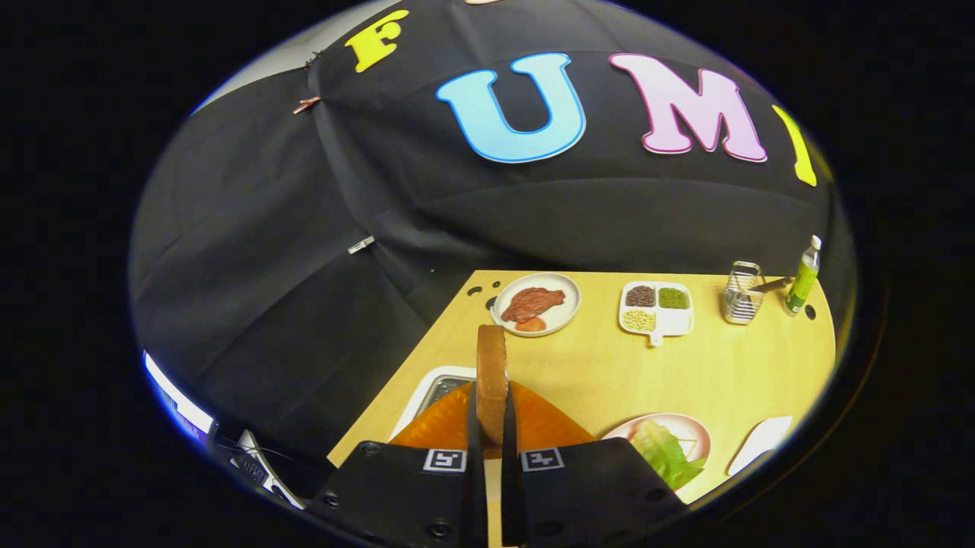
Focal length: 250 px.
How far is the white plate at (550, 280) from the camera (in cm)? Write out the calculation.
Real size ~ 21.8 cm
Edge pixels: (493, 319), (579, 291)
Size in the image = sqrt((579 - 493)**2 + (319 - 291)**2) = 90 px
Depth = focal length * real size / size in the image = 250 * 21.8 / 90 = 60.6 cm
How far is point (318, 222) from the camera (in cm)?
65.1
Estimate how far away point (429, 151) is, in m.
0.59
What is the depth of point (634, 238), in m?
0.55
